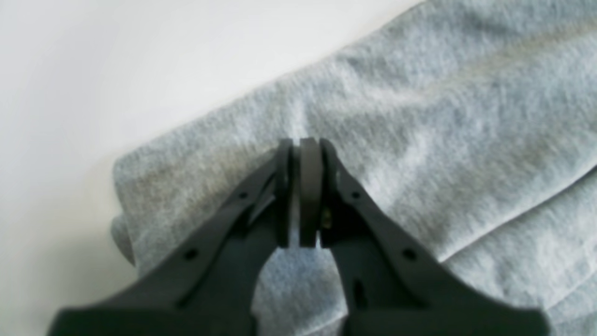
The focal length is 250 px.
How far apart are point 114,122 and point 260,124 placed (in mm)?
87

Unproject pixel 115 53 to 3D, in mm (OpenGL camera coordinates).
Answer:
(-107, 67, -142)

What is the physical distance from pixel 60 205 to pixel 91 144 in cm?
4.4

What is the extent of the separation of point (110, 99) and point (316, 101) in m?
0.118

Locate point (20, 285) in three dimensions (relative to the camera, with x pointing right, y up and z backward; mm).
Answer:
(-181, -73, -158)

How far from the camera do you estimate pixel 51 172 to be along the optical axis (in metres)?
0.153

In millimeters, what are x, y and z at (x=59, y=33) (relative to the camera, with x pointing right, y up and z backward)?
(-146, 82, -149)

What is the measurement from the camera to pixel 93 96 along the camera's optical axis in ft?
0.478

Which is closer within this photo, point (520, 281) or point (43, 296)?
point (520, 281)

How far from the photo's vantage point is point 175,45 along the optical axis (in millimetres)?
136

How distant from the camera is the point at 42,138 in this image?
0.153m

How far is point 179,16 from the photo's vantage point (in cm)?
13.5

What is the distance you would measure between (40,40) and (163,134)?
4.16 inches

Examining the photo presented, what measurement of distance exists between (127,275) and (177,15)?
14.8 centimetres

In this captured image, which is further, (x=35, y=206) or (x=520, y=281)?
(x=35, y=206)

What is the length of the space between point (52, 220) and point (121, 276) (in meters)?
0.058

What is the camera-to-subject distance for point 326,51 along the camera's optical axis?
0.403 ft

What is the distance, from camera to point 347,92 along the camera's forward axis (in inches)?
4.97

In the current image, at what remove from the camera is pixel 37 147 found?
6.07 inches

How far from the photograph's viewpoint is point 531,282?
113mm
